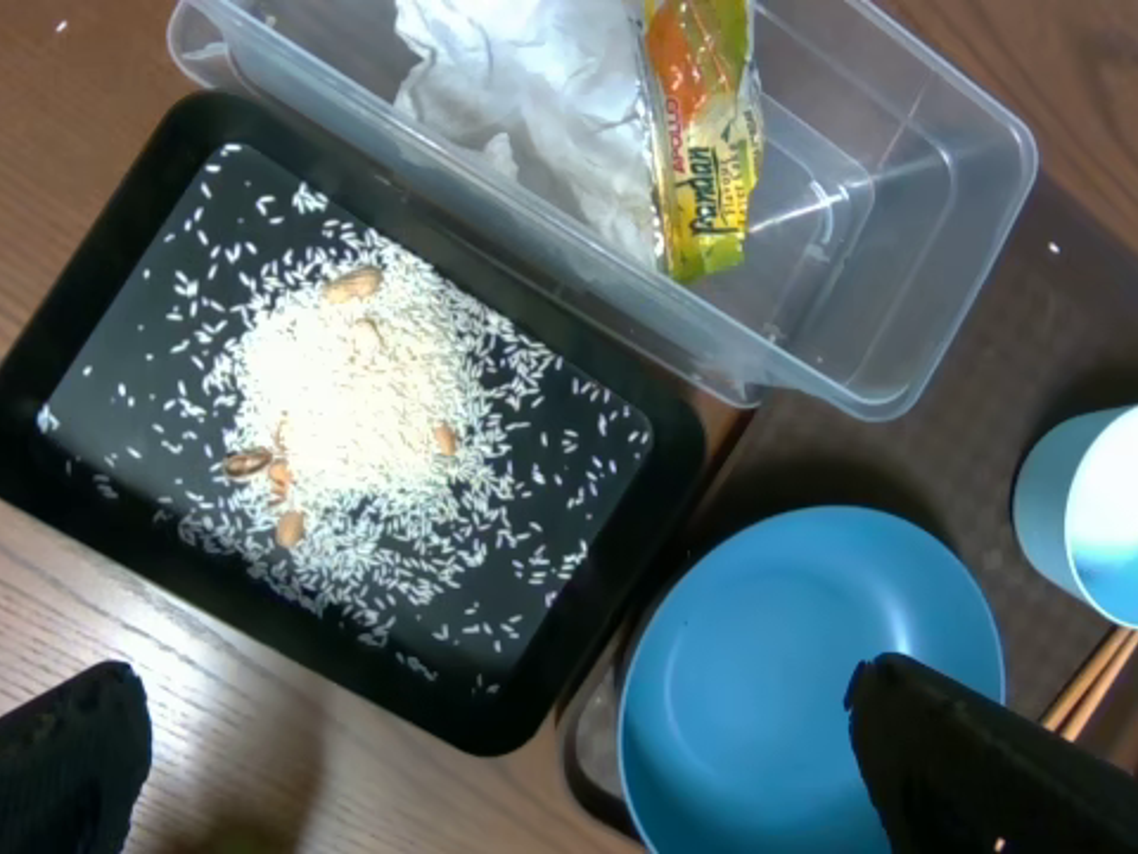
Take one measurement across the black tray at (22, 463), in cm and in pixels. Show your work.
Real size ≈ 29.8 cm
Edge pixels: (71, 260), (628, 594)
Apparent size = √((628 − 71)² + (594 − 260)²) = 649 px
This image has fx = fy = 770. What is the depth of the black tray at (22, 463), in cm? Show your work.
Depth = focal length × real size / apparent size = 770 × 29.8 / 649 = 35.4 cm
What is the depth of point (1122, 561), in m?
0.426
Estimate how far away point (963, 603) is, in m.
0.386
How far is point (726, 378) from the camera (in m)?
0.384
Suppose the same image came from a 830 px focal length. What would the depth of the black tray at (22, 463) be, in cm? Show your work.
Depth = focal length × real size / apparent size = 830 × 29.8 / 649 = 38.1 cm
